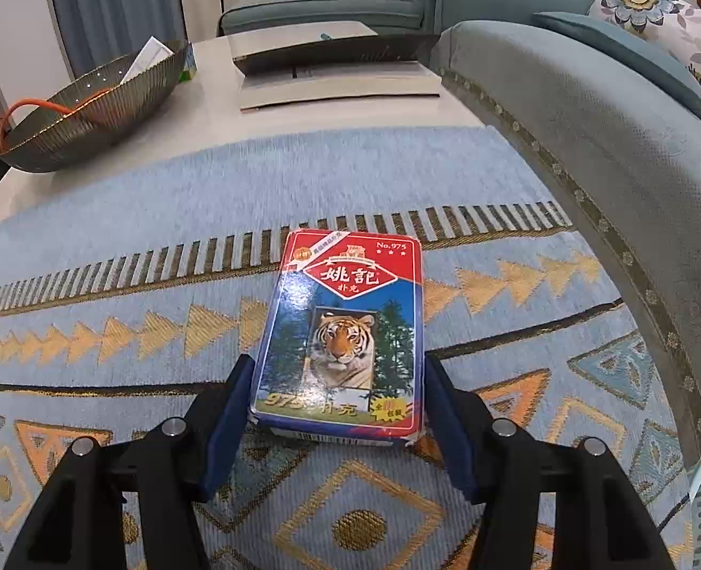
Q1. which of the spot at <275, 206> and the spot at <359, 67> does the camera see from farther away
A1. The spot at <359, 67>.

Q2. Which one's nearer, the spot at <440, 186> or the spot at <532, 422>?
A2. The spot at <532, 422>.

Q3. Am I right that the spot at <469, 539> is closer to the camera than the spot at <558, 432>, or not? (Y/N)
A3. Y.

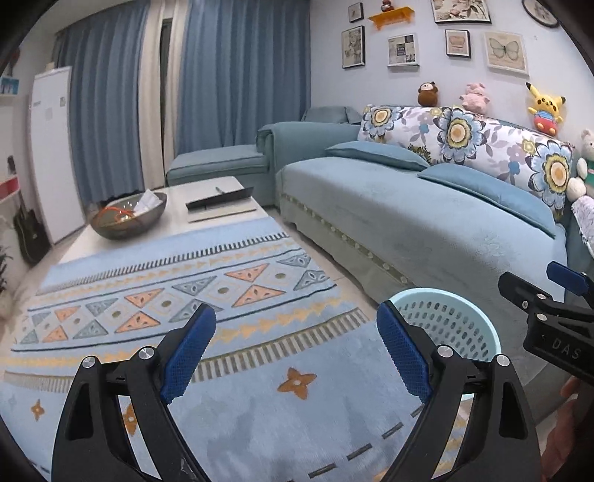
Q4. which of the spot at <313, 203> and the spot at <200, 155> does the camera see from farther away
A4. The spot at <200, 155>.

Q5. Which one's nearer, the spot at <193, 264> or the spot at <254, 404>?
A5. The spot at <254, 404>.

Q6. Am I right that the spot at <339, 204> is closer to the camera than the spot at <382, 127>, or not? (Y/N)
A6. Y.

